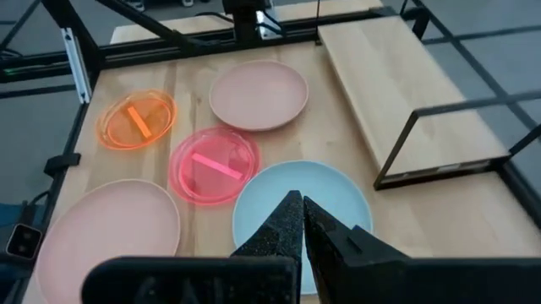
Out of the pink plate at (121,222) and the light-blue plate at (322,182), the one positioned farther from the gripper's fingertips is the pink plate.
Side of the gripper the neon-pink plate at (215,159) is on (as seen in the image): left
The way the pink plate at (121,222) must go, vertically in the frame, to land at the neon-pink plate at (215,159) is up.
